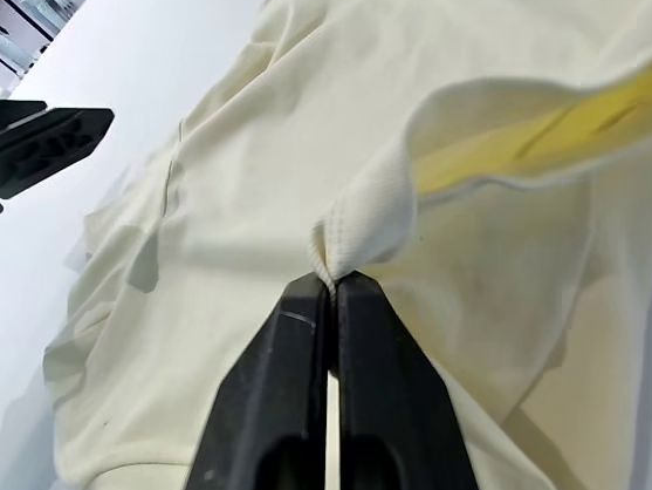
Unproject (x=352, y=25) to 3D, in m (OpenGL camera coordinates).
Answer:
(0.017, 0.140, -0.232)

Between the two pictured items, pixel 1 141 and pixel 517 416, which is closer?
pixel 517 416

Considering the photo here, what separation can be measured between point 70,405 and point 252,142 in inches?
7.55

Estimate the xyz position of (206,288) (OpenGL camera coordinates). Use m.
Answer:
(-0.068, -0.025, -0.205)

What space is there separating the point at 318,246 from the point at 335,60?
18.1 cm

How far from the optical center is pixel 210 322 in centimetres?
19.2

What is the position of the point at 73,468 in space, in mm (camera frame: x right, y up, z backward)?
(-130, -115, -182)

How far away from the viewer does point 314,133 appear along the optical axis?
0.21 metres

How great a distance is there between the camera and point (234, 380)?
6.2 cm

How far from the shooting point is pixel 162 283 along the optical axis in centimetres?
22.6

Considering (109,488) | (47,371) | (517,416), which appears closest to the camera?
(517,416)

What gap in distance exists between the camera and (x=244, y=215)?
0.690 feet

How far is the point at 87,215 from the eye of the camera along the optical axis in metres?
0.30

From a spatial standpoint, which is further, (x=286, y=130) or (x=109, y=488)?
(x=286, y=130)

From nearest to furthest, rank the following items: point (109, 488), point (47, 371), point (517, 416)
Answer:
point (517, 416), point (109, 488), point (47, 371)

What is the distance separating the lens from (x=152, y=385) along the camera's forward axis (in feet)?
0.62

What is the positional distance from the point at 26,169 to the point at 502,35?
26.1cm

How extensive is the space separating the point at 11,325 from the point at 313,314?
0.32 meters

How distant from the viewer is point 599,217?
0.12 metres

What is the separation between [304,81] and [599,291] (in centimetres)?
19.9

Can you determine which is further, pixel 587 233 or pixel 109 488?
pixel 109 488

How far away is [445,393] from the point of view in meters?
0.06

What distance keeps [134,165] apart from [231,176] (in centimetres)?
12.2
